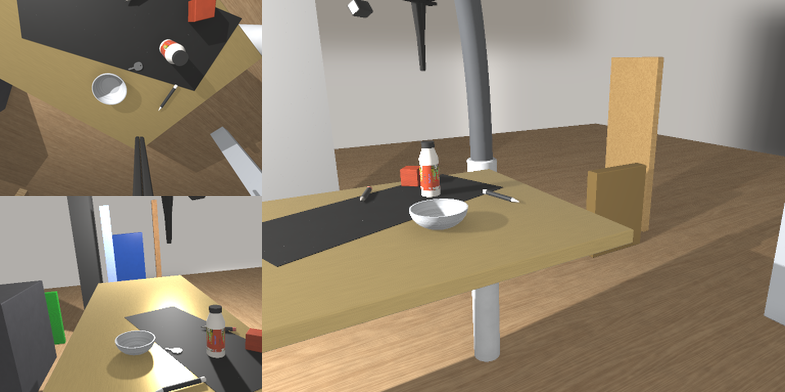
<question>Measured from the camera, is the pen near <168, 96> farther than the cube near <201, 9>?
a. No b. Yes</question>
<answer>b.</answer>
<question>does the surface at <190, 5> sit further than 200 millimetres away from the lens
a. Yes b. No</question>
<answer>a.</answer>
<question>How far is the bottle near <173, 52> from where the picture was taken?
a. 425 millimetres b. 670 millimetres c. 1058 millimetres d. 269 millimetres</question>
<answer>d.</answer>
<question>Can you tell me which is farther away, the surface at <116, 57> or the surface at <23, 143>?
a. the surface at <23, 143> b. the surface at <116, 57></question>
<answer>a.</answer>
